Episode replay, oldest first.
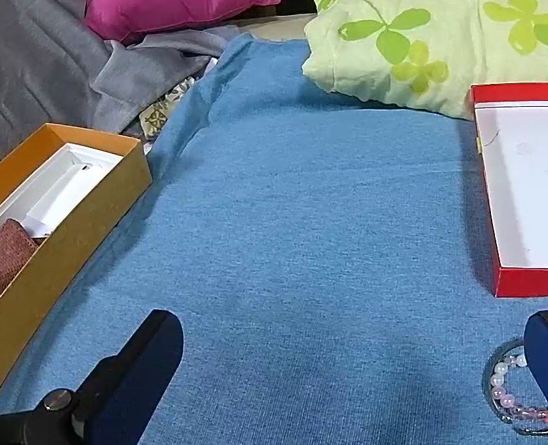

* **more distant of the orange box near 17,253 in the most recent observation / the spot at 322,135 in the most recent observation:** the spot at 322,135 in the most recent observation
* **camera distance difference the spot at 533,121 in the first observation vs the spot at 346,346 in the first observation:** 11.6 cm
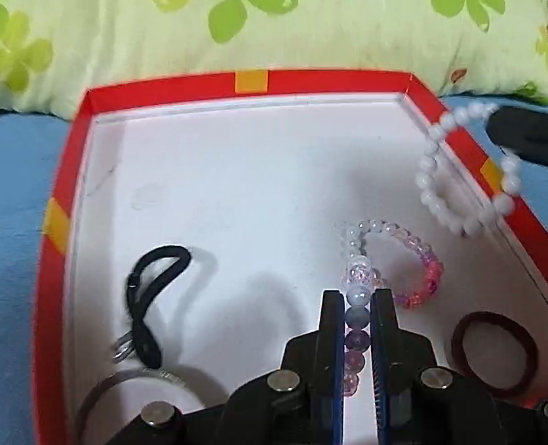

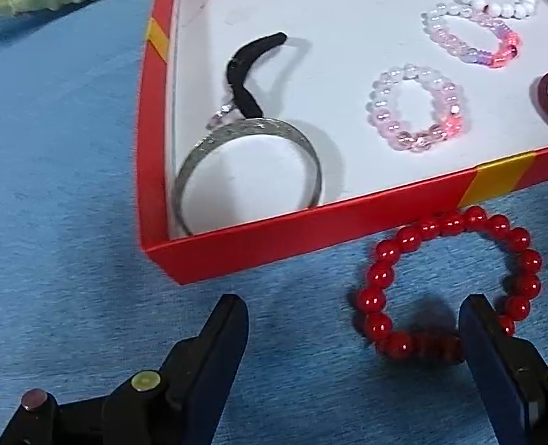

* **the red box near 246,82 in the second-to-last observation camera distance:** 28.9 cm
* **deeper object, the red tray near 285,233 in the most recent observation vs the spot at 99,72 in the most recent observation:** the spot at 99,72 in the most recent observation
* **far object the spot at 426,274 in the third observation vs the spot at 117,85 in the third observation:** the spot at 117,85 in the third observation
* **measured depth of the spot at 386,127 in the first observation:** 43.3 cm
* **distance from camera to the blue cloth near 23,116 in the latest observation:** 23.8 cm
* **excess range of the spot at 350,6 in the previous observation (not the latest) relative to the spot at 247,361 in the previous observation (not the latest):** 13.1 cm
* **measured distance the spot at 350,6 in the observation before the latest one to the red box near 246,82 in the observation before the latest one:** 11.3 cm
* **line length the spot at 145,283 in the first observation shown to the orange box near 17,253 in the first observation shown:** 15.6 cm
